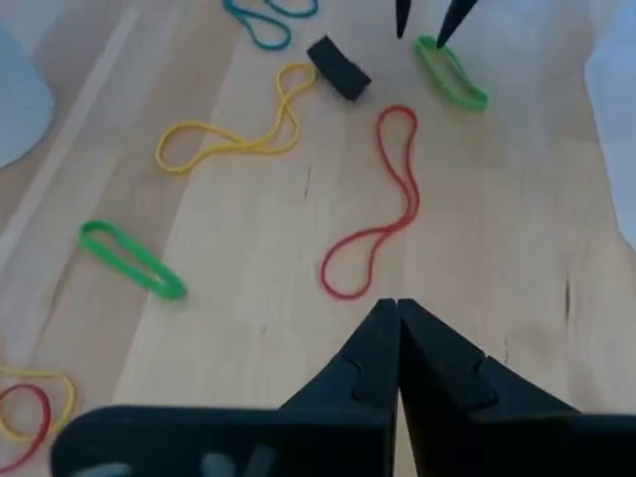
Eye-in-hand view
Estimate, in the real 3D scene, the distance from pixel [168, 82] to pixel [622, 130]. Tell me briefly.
The vector from pixel [168, 82] to pixel [622, 130] has a length of 32.7 cm.
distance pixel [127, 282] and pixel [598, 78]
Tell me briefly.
In the real scene, pixel [127, 282] and pixel [598, 78] are separated by 36.3 cm, point to point.
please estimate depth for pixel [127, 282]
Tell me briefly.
The camera is separated from pixel [127, 282] by 24.5 cm.
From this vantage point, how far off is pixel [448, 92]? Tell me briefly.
Pixel [448, 92] appears at a camera distance of 31.0 cm.
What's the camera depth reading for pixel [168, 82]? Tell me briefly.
The camera sees pixel [168, 82] at a depth of 31.0 cm.
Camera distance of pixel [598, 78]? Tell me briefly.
The depth of pixel [598, 78] is 31.8 cm.
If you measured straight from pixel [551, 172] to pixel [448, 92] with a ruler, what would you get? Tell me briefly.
Measured point to point, pixel [551, 172] and pixel [448, 92] are 9.3 cm apart.
